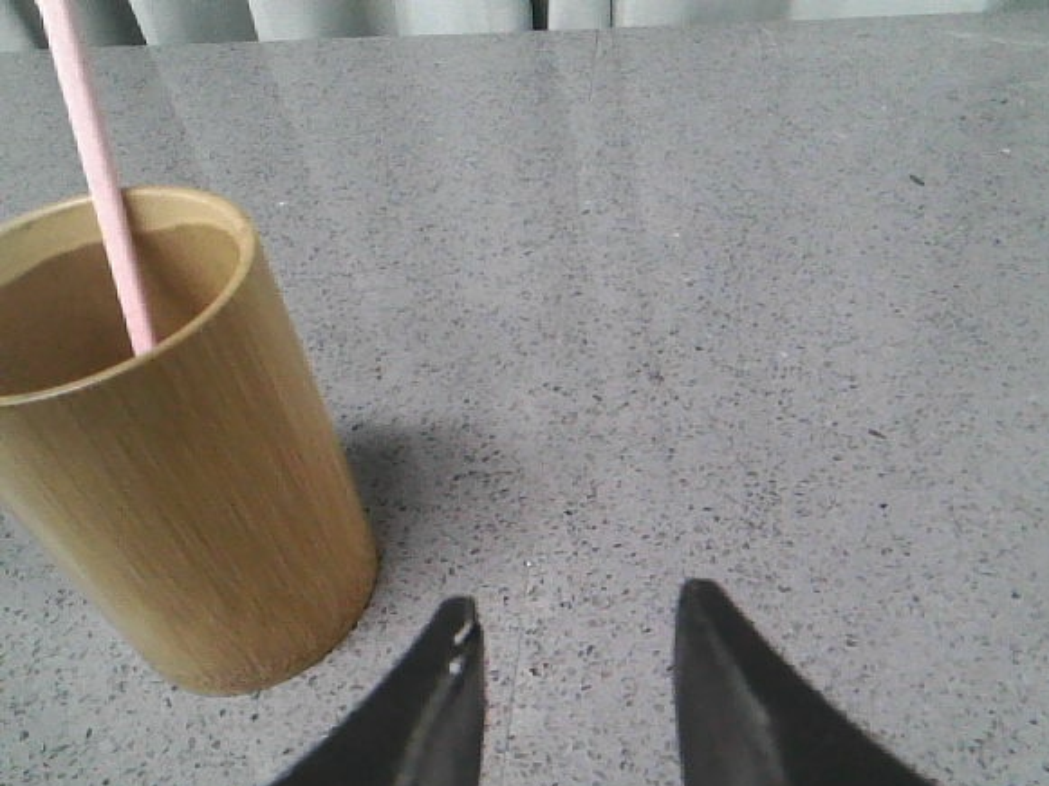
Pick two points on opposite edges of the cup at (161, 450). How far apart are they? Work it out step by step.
Physical size ≈ 14.6 cm
Edges: (66, 203), (253, 689)
Size in pixels = √((253 - 66)² + (689 - 203)²) = 521 px
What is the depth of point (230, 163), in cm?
49.5
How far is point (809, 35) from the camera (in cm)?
55.3
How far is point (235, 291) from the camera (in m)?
0.20
